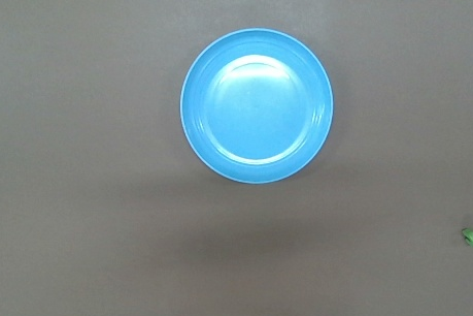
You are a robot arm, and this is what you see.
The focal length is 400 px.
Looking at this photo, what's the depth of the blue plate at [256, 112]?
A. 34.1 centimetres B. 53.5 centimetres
B
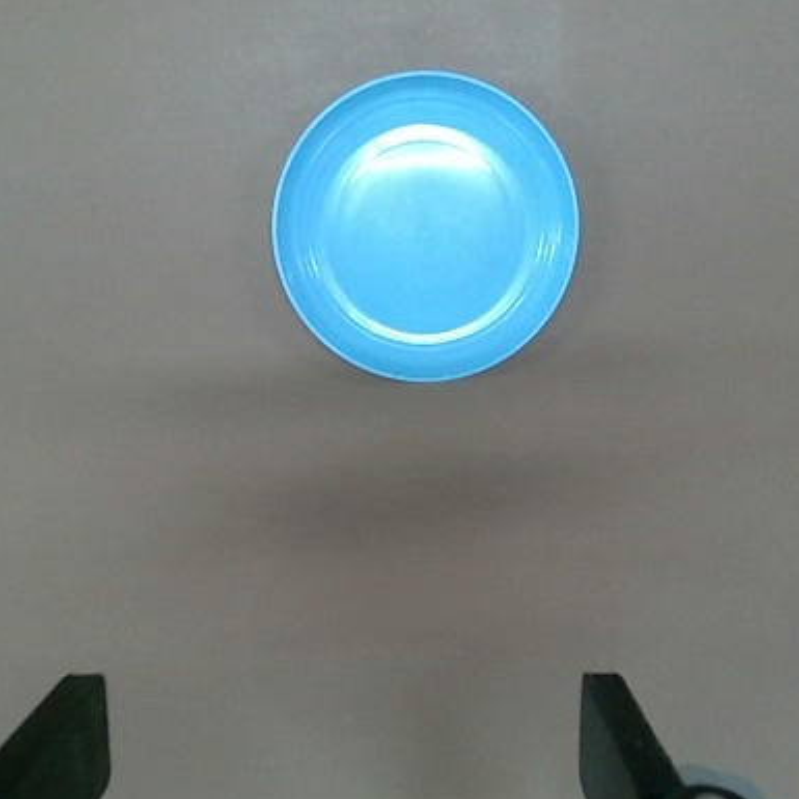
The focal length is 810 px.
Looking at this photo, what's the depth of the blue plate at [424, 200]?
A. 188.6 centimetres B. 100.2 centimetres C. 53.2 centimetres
C
